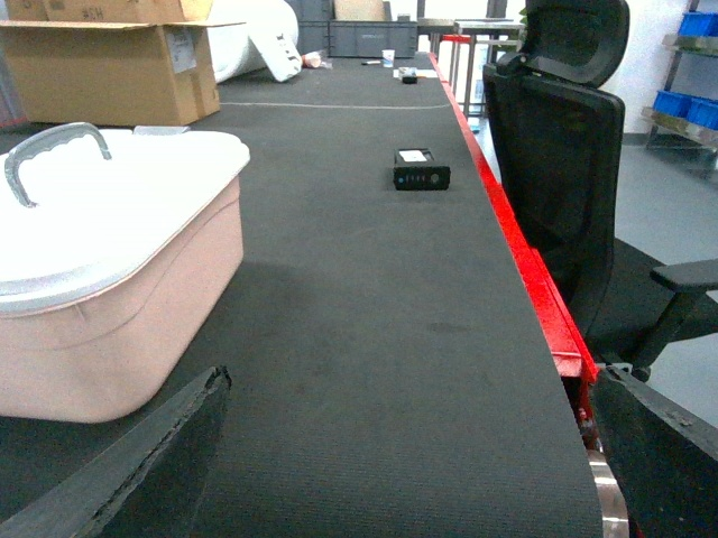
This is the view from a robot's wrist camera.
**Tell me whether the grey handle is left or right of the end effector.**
left

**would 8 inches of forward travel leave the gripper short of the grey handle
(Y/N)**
Y

